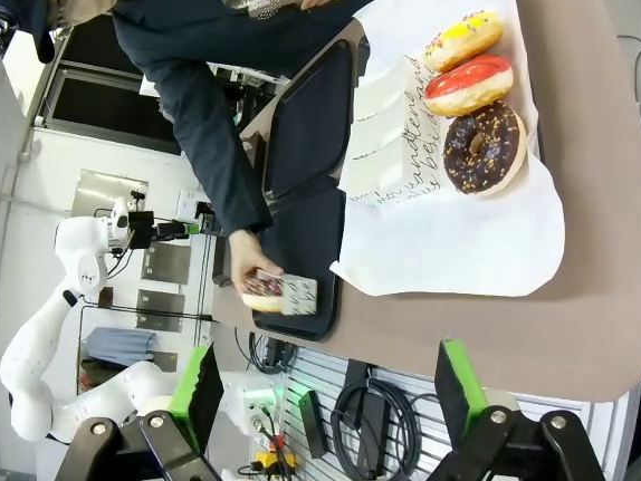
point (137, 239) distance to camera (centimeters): 83.6
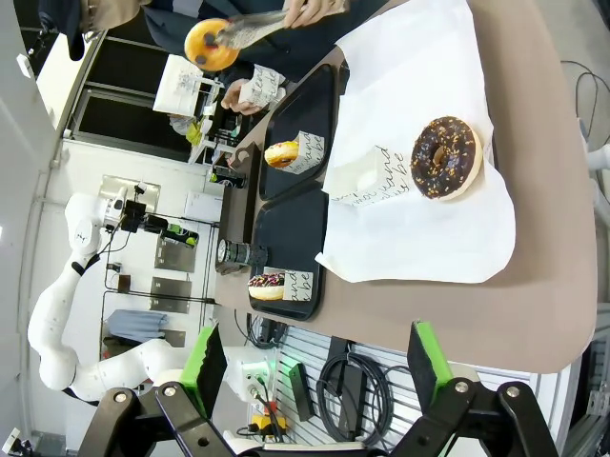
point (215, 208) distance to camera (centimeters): 372.2
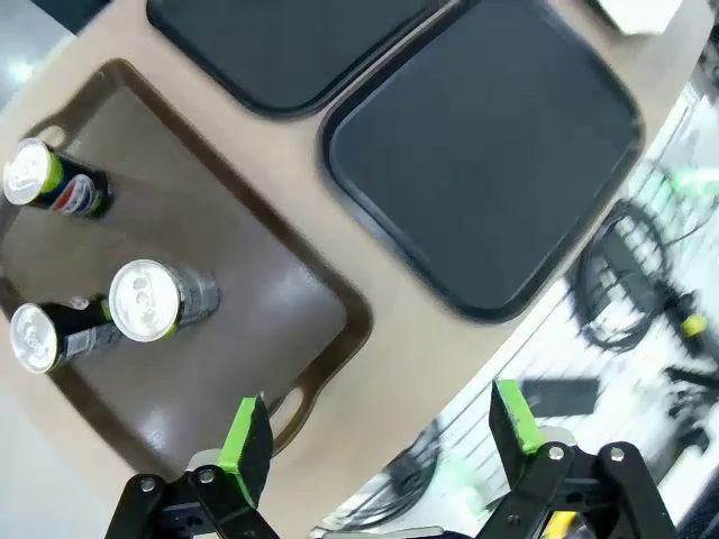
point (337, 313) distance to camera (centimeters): 37.0
